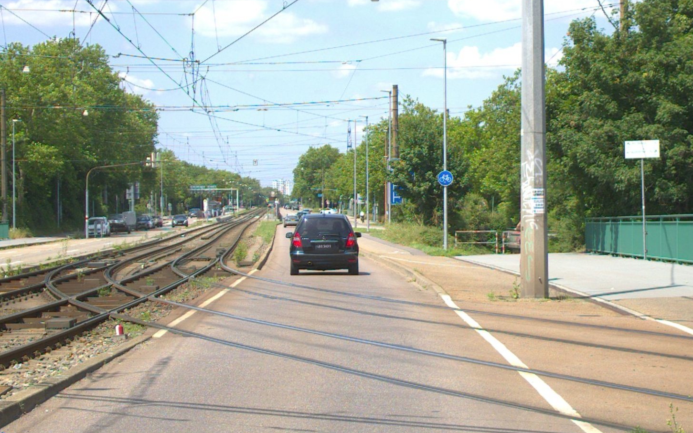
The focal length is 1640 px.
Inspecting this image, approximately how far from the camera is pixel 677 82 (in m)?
59.9

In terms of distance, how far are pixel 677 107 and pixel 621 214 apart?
10366 mm

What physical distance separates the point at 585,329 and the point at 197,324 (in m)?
5.36

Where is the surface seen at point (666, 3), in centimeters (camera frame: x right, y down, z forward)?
(1067, -706, 5445)

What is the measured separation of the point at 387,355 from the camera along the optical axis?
17483 mm

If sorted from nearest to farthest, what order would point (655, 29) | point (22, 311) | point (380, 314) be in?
point (380, 314) → point (22, 311) → point (655, 29)

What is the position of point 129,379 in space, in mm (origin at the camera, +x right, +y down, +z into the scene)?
(-2001, 1491, 15111)

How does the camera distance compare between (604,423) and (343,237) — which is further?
(343,237)

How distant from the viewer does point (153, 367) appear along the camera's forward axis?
16170 millimetres

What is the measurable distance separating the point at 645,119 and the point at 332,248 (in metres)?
16.9

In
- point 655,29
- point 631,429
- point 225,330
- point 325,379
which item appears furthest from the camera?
point 655,29

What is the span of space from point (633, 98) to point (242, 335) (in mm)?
38179

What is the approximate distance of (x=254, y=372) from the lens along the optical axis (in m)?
15.8

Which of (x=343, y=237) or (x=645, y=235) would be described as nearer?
(x=343, y=237)

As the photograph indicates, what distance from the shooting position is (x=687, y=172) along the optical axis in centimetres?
5381

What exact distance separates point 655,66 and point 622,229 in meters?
5.67

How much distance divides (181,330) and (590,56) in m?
36.6

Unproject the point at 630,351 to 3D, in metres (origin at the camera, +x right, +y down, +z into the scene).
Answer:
(3.11, 1.47, 17.82)

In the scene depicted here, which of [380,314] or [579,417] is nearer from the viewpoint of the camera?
[579,417]

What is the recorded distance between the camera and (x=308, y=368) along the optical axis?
53.0 feet

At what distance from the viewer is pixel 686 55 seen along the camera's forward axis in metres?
53.7

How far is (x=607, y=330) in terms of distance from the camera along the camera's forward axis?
2074 cm

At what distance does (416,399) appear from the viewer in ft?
44.5
